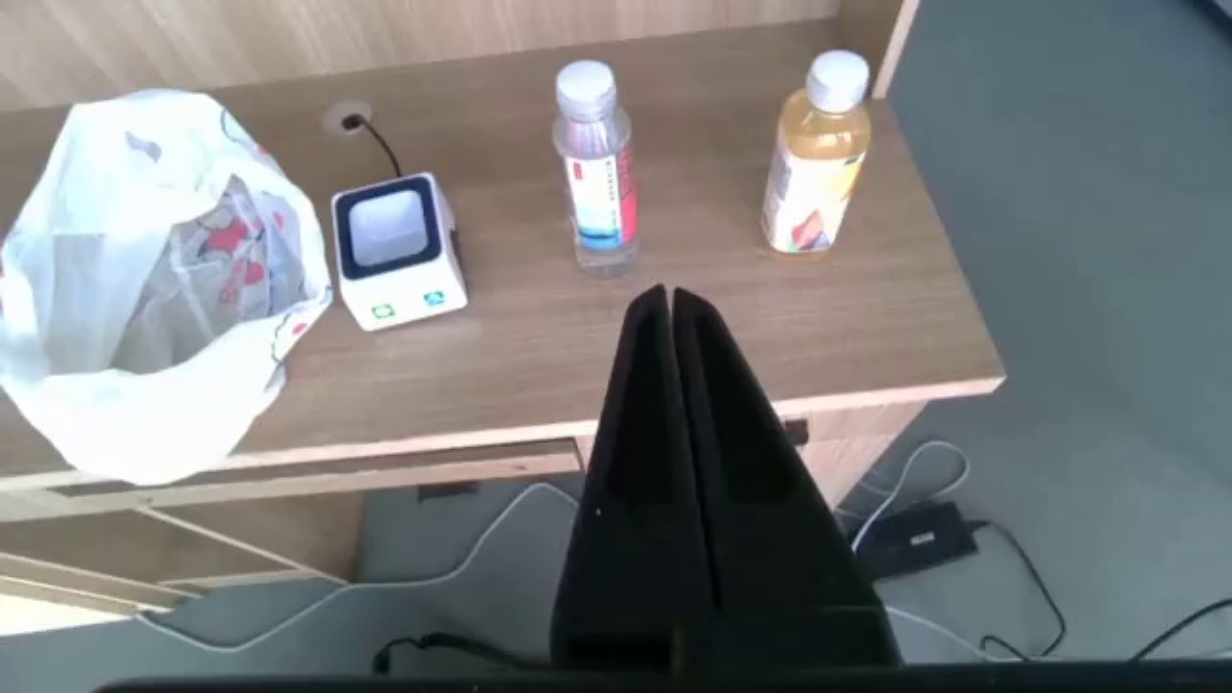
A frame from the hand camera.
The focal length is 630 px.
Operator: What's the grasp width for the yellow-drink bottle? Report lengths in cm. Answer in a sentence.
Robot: Measured across, the yellow-drink bottle comes to 6.5cm.
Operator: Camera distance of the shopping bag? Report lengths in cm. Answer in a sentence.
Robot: Measured from the camera, the shopping bag is 58.5cm away.
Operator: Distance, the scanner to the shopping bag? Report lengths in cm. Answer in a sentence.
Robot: As the crow flies, the scanner to the shopping bag is 27.3cm.
